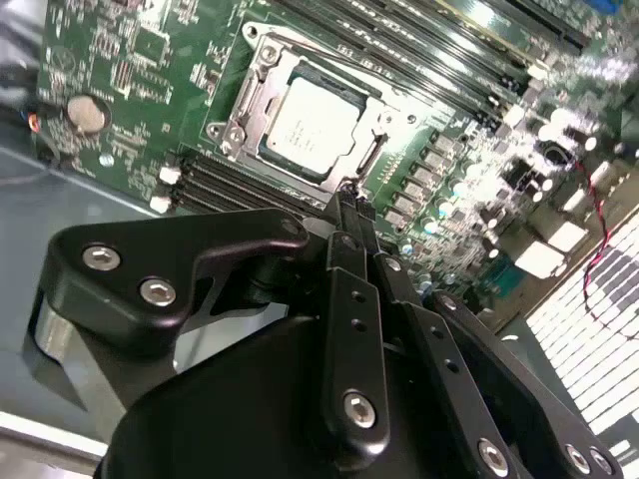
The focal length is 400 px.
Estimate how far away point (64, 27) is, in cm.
19.9
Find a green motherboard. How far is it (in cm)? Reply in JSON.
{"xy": [460, 105], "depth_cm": 20.8}
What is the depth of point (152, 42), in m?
0.201
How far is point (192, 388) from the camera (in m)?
0.062
